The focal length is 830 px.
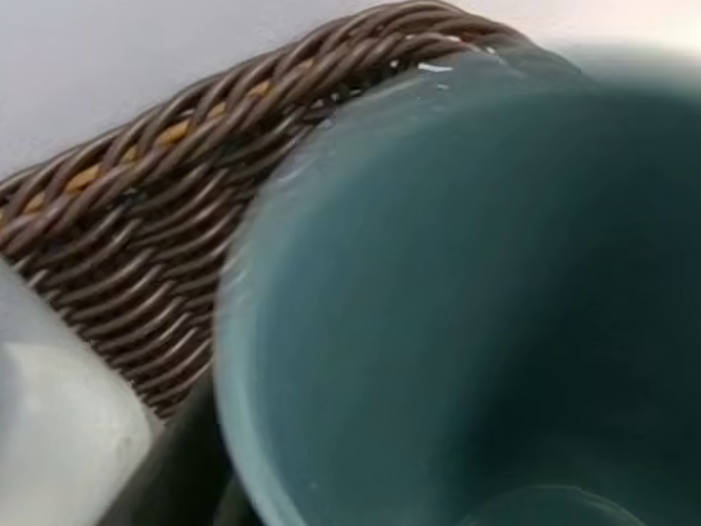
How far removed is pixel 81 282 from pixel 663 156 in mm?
142

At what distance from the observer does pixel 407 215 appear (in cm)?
9.7

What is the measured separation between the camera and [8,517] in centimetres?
11.0

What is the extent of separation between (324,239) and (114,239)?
116 mm

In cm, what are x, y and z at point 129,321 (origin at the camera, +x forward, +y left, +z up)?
(20.8, 5.1, -1.4)

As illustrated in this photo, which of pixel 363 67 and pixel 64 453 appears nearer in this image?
pixel 64 453

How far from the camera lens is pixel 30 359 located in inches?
4.19

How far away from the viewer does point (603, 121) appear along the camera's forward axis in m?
0.091

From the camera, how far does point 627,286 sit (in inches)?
4.25

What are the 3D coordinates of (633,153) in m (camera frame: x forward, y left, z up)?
(0.093, -0.033, 0.013)

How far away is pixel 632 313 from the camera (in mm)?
111

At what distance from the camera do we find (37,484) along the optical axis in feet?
0.368

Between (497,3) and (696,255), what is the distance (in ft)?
0.492

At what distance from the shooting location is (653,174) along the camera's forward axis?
0.094 meters

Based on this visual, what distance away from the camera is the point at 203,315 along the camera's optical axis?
22.2 centimetres

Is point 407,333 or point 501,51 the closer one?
point 407,333

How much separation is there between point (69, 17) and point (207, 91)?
1.26 inches

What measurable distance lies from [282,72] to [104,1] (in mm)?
40

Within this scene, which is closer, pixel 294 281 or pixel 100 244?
pixel 294 281

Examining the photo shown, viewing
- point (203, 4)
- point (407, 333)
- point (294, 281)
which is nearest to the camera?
point (294, 281)

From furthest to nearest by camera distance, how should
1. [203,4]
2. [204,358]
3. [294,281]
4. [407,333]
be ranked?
[204,358], [203,4], [407,333], [294,281]

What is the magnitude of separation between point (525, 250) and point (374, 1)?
0.397 ft

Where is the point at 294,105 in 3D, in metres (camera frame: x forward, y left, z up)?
(0.199, 0.012, 0.036)
